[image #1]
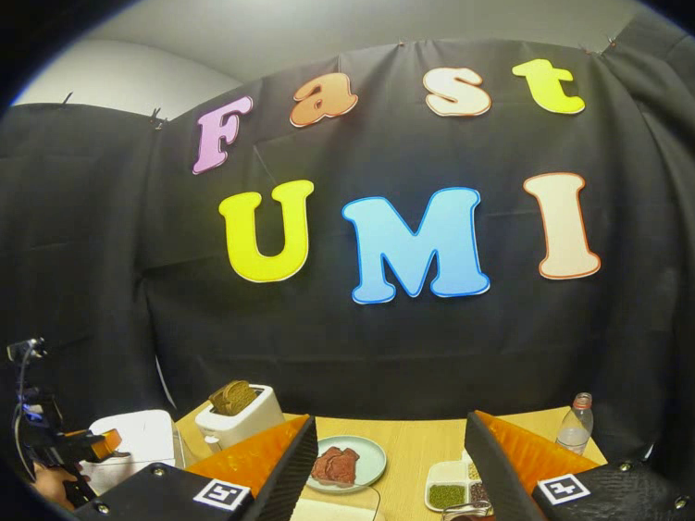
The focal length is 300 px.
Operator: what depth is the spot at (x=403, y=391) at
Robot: 70.8 cm.
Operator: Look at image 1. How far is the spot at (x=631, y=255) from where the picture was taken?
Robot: 50.5 cm.
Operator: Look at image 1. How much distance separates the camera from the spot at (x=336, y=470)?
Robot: 46.8 cm.
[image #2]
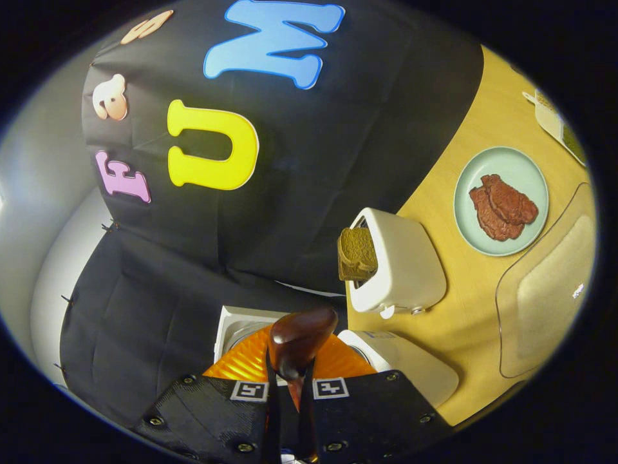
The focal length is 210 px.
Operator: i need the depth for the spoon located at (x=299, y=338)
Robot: 7.5 cm.
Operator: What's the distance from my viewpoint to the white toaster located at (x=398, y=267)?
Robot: 36.3 cm.
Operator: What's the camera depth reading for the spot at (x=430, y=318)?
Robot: 40.0 cm.
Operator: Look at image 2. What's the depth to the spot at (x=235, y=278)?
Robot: 72.2 cm.
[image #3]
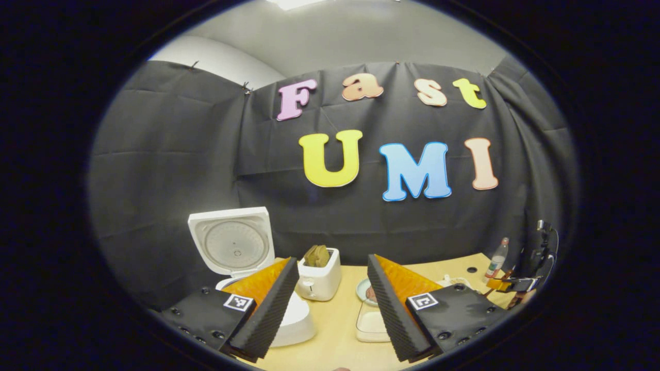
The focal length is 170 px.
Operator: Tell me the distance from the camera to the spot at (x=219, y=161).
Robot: 91.5 cm.
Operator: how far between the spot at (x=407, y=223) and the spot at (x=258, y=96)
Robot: 147.1 cm.
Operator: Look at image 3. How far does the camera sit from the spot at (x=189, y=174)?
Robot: 69.9 cm.
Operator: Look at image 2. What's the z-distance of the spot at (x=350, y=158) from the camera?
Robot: 50.4 cm.
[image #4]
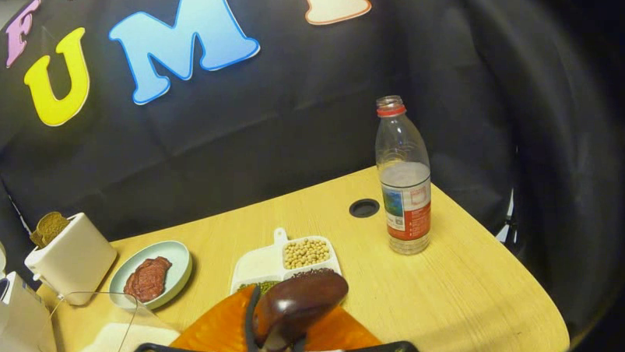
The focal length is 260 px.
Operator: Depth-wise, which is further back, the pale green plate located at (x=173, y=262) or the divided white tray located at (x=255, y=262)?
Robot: The pale green plate.
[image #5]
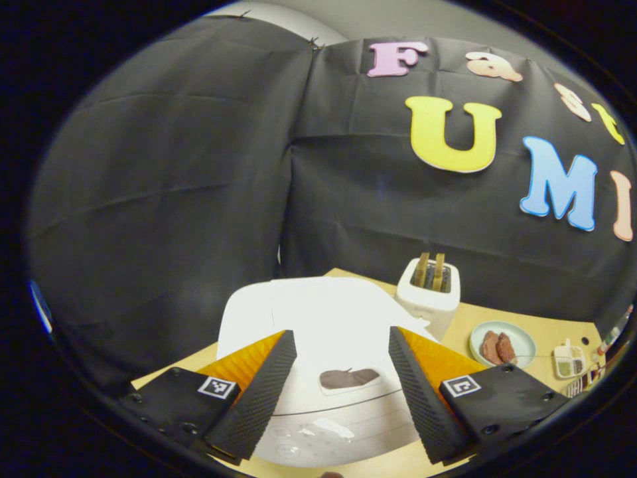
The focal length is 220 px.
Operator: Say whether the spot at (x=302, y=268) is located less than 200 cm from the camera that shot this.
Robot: Yes.
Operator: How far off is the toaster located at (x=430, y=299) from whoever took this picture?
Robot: 35.2 cm.
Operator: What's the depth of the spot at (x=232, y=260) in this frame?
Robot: 82.3 cm.
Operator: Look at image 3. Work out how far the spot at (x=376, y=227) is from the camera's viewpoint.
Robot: 81.6 cm.
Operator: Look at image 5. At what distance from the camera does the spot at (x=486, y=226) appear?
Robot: 53.8 cm.
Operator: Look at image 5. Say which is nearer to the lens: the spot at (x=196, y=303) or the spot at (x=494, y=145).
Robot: The spot at (x=494, y=145).
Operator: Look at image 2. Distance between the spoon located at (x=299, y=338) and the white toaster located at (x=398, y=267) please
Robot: 33.8 cm.
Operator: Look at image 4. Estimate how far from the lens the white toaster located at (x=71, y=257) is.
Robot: 31.3 cm.
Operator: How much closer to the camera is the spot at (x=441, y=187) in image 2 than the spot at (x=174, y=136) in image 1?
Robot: 46.8 cm.
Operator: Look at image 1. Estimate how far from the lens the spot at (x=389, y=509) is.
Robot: 34.1 cm.
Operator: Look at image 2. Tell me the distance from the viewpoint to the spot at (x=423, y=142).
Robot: 43.2 cm.
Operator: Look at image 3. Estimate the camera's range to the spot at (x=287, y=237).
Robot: 96.4 cm.
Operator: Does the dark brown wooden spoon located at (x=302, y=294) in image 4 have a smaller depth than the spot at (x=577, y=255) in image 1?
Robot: Yes.
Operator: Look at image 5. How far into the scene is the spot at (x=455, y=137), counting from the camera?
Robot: 53.7 cm.
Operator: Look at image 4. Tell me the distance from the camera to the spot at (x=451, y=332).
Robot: 17.5 cm.
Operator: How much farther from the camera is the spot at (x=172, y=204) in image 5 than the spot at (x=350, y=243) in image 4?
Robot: 23.4 cm.
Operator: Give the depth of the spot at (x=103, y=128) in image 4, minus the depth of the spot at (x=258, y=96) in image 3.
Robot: -56.9 cm.
